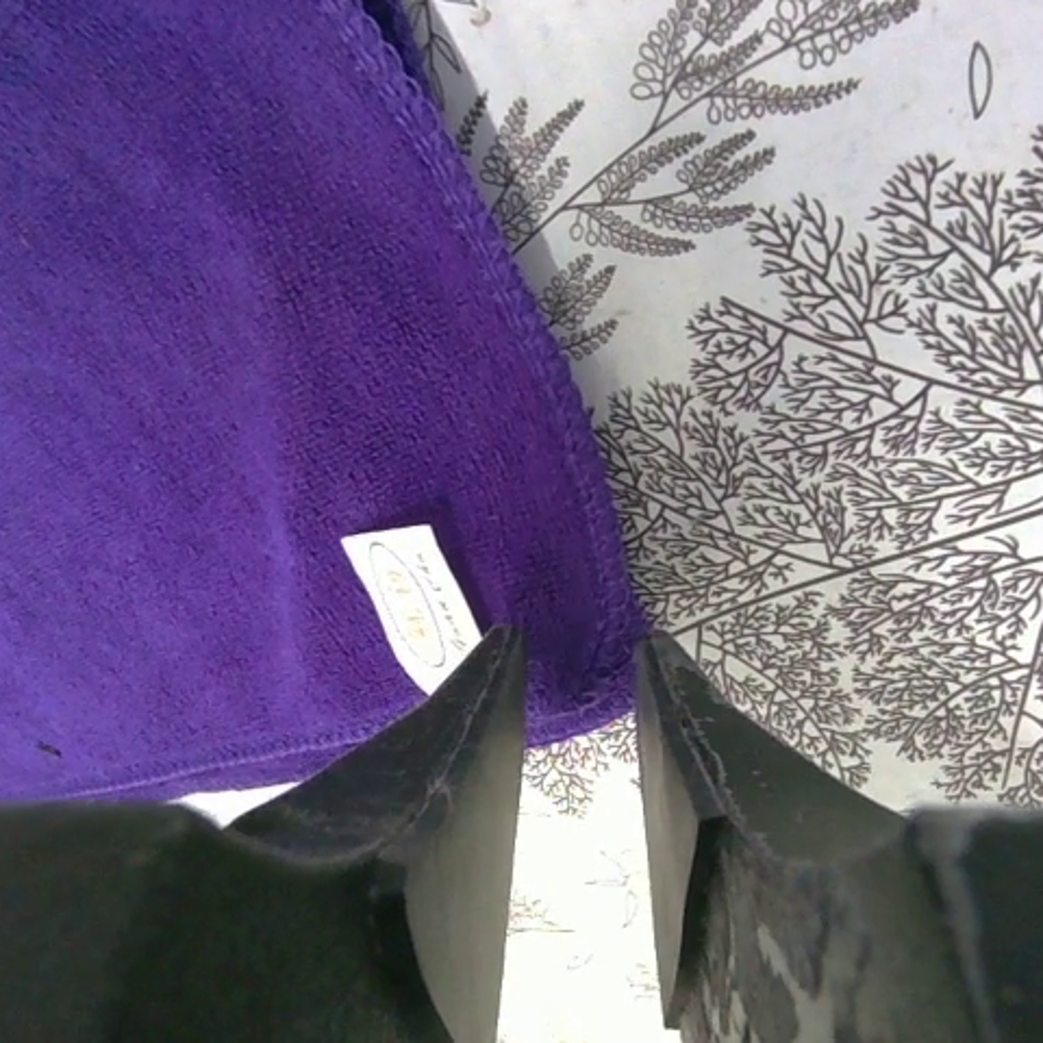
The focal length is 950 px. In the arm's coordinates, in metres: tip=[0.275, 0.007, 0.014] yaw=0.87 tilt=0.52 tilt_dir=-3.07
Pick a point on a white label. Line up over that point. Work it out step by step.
White label: at (400, 563)
Going straight down, the gripper lands at: (586, 631)
Gap right in the image ≈ -0.031 m
Gap up in the image ≈ 0.008 m
Image right, in the arm's axes = (cos(yaw), sin(yaw)) = (cos(0.87), sin(0.87)) = (0.645, 0.764)
Image up, in the arm's axes = (-sin(yaw), cos(yaw)) = (-0.764, 0.645)
Move = gap right · image right + gap up · image up = -0.031 · (0.645, 0.764) + 0.008 · (-0.764, 0.645) = (-0.026, -0.019) m
Target = tip + move = (0.275, 0.007) + (-0.026, -0.019) = (0.249, -0.012) m
Distance to move = √((-0.026)² + (-0.019)²) = 0.032 m
Lined up to begin with (within 0.02 m)? 0.032 ≥ 0.02, so no
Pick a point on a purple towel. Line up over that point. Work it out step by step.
Purple towel: at (118, 346)
Going straight down, the gripper lands at: (586, 631)
Gap right in the image ≈ -0.087 m
Gap up in the image ≈ 0.036 m
Image right, in the arm's axes = (cos(yaw), sin(yaw)) = (cos(0.87), sin(0.87)) = (0.645, 0.764)
Image up, in the arm's axes = (-sin(yaw), cos(yaw)) = (-0.764, 0.645)
Move = gap right · image right + gap up · image up = -0.087 · (0.645, 0.764) + 0.036 · (-0.764, 0.645) = (-0.084, -0.043) m
Target = tip + move = (0.275, 0.007) + (-0.084, -0.043) = (0.191, -0.036) m
Distance to move = √((-0.084)² + (-0.043)²) = 0.094 m
Lined up to begin with (within 0.02 m)? 0.094 ≥ 0.02, so no
